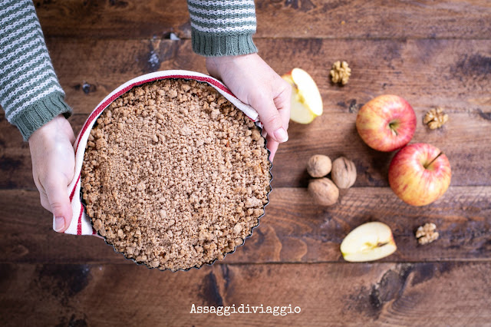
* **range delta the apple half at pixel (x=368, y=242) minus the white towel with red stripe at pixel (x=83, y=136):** 156 millimeters
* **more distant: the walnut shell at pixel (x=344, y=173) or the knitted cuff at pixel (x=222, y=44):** The walnut shell
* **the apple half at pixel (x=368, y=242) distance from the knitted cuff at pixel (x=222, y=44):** 334 millimeters
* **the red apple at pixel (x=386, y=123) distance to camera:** 636 millimeters
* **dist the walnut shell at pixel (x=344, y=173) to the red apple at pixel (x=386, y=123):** 85 millimeters
